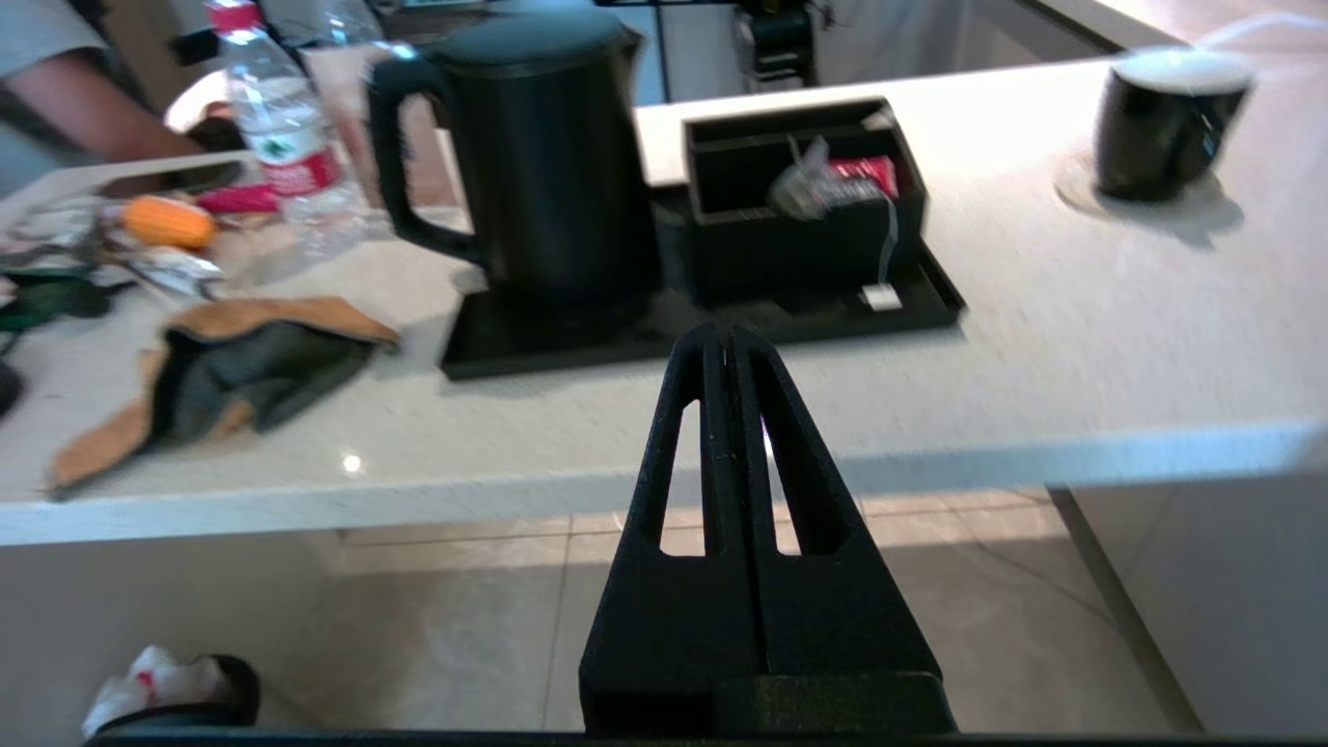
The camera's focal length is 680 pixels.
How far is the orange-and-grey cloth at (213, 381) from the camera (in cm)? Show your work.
Real size ~ 9.1 cm
Endpoints: (189, 309), (230, 431)
Apparent size = sqrt((230 - 189)**2 + (431 - 309)**2) = 129 px
Distance = focal length * real size / apparent size = 680 * 9.1 / 129 = 48.0 cm
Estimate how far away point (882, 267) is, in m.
0.501
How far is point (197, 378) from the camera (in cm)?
45.0
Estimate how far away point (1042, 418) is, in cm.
39.0
